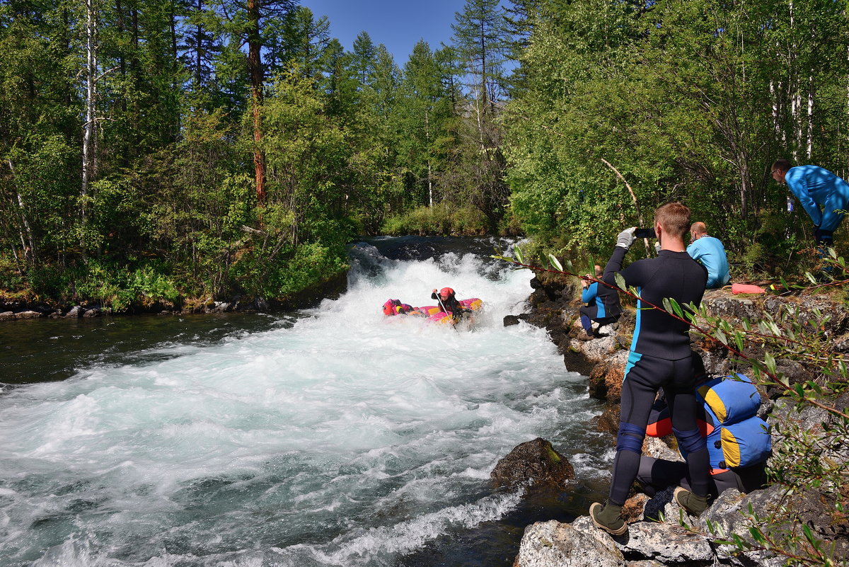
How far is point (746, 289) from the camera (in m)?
5.20
